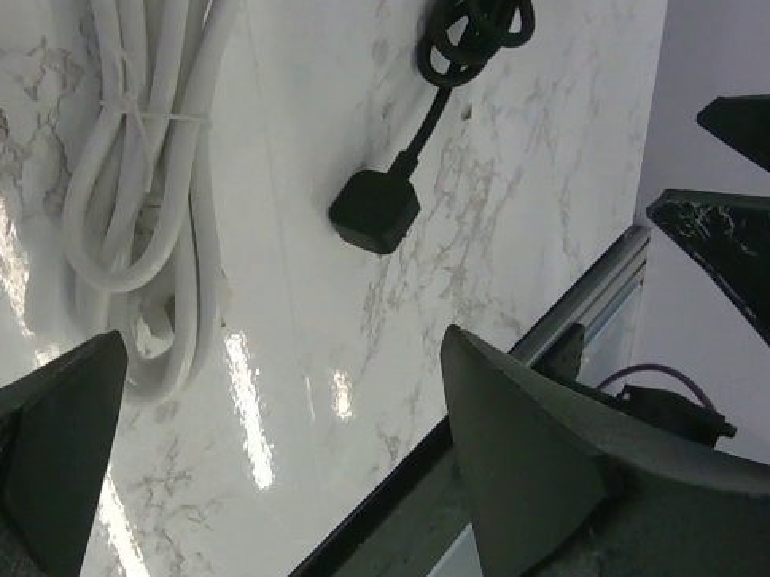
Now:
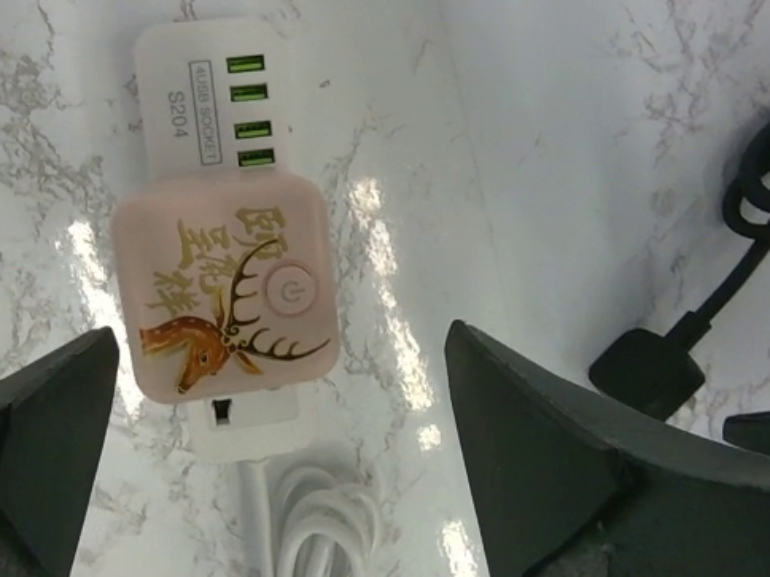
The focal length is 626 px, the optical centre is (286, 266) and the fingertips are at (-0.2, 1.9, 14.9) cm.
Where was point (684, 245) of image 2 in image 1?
[392, 94]
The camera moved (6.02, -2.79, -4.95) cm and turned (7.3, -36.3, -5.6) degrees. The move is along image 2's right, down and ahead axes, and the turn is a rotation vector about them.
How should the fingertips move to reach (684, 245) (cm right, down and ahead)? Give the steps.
Match in image 1: (392, 94)
Lens distortion: small
Corrected for the turn = (392, 94) rotated by (-7.3, 36.3, 5.6) degrees = (940, 167)
Disparity in x = 940 - 684 = 256 px
Pixels from centre = 940 - 286 = 654 px
Depth = (focal length * move right - pixels from centre * move ahead) / disparity = (626 * 6.02 - 654 * (-4.95)) / 256 = (3768.52 - (-3237.3)) / 256 = 7005.82 / 256 = 27.4 cm
Right of the camera ~ 17.7 cm
Down from the camera ~ -0.9 cm
From the fingertips = (right, down, depth) - fingertips = (17.7, -0.9, 27.4) - (-0.2, 1.9, 14.9) = (17.9, -2.8, 12.5) cm
Would the fingertips close on that exact spot? no
